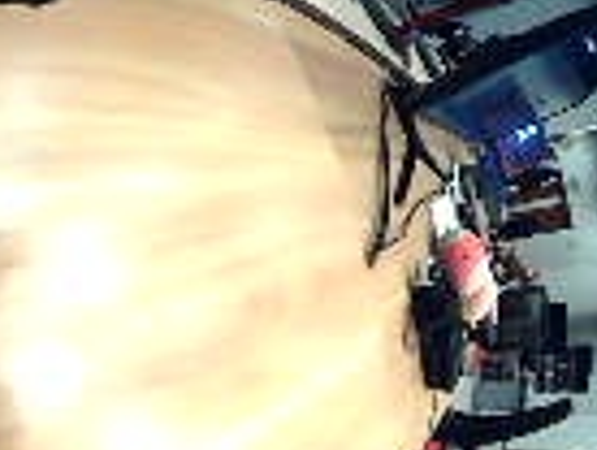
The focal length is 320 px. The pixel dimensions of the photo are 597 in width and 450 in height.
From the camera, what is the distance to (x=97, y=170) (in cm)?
14.2

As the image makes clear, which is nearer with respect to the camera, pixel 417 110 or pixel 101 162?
pixel 101 162

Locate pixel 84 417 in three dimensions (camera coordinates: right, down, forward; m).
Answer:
(-0.089, 0.084, 0.103)

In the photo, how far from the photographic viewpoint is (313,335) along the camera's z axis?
9.55 inches

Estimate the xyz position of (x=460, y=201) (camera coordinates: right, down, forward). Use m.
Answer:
(0.501, -0.086, 1.015)

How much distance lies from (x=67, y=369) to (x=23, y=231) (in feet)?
0.216

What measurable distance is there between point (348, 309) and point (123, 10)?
0.958ft

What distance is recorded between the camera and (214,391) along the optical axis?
162 mm

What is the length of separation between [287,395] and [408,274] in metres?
0.391

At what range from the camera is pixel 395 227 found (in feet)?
1.792

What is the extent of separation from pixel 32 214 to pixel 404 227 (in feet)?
1.704

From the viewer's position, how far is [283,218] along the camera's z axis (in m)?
0.247

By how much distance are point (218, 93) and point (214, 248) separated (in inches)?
4.72

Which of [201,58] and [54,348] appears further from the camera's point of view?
[201,58]

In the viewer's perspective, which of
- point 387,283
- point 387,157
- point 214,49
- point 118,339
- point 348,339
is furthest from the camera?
point 387,157

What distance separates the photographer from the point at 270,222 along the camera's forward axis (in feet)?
0.767

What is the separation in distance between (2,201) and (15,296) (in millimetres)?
44

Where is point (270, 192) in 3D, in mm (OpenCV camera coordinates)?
(-20, -24, 243)

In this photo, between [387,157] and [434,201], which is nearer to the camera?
[387,157]

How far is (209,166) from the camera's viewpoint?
0.203 m

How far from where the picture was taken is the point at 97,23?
167mm

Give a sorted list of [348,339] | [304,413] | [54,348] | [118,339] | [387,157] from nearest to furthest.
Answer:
[54,348], [118,339], [304,413], [348,339], [387,157]

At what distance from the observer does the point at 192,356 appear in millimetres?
157
